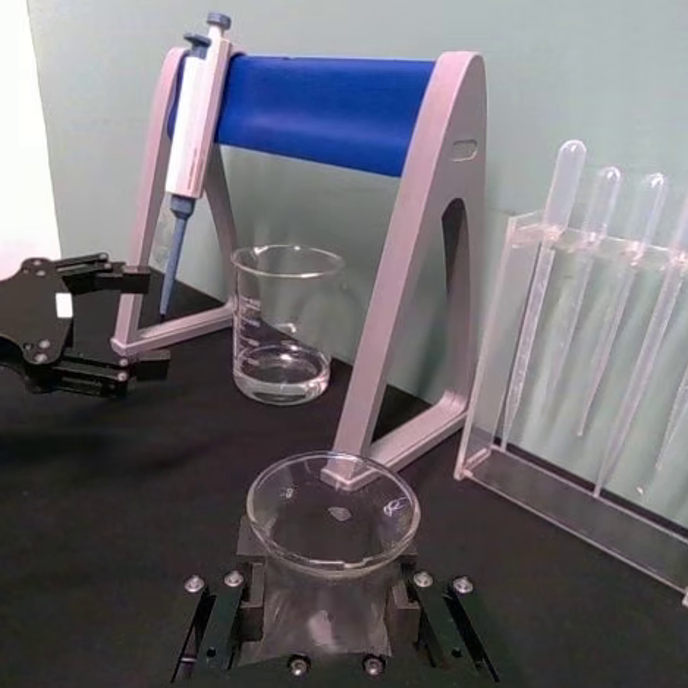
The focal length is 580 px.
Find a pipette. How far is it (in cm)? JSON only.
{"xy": [569, 162], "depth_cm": 31.9}
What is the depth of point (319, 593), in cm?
13.7
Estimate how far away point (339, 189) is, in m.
0.52
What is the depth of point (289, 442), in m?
0.44
